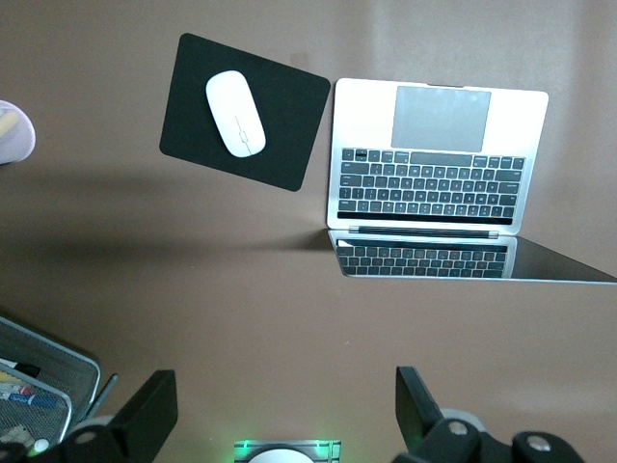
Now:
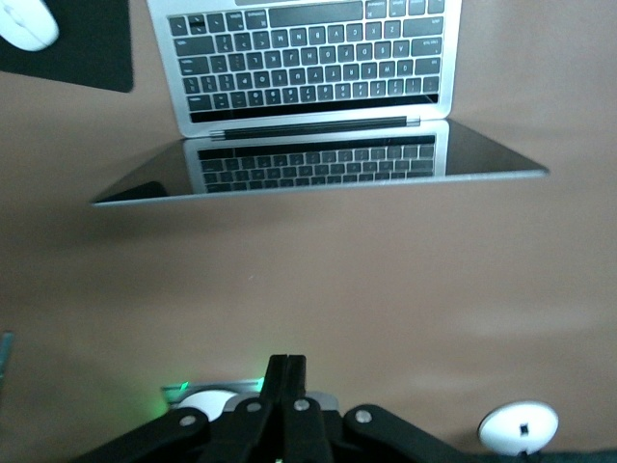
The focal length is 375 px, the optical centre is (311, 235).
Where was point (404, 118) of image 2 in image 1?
[487, 232]
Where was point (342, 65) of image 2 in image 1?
[452, 192]
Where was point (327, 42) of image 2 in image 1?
[445, 177]
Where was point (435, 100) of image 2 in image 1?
[510, 223]
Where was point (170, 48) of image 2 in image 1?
[337, 167]
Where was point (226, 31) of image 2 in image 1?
[379, 162]
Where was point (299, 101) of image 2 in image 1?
[417, 213]
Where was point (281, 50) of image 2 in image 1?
[414, 178]
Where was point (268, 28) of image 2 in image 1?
[408, 164]
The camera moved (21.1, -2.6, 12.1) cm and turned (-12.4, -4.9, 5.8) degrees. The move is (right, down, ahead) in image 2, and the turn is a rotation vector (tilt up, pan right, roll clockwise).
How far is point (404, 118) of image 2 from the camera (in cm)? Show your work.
In image 1: (487, 232)
Lens distortion: small
With the camera's turn undone = (487, 232) rotated by (12.4, 4.9, -5.8) degrees = (529, 126)
Disparity in x = 529 - 404 = 125 px
Pixels from centre = 529 - 311 = 218 px
Depth = (focal length * move right - pixels from centre * move ahead) / disparity = (375 * 21.1 - 218 * 12.1) / 125 = (7912.5 - 2637.8) / 125 = 5274.7 / 125 = 42.2 cm
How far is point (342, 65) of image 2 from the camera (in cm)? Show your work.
In image 1: (452, 192)
Lens distortion: small
With the camera's turn undone = (452, 192) rotated by (12.4, 4.9, -5.8) degrees = (489, 86)
Disparity in x = 489 - 342 = 147 px
Pixels from centre = 489 - 311 = 178 px
Depth = (focal length * move right - pixels from centre * move ahead) / disparity = (375 * 21.1 - 178 * 12.1) / 147 = (7912.5 - 2153.8) / 147 = 5758.7 / 147 = 39.2 cm
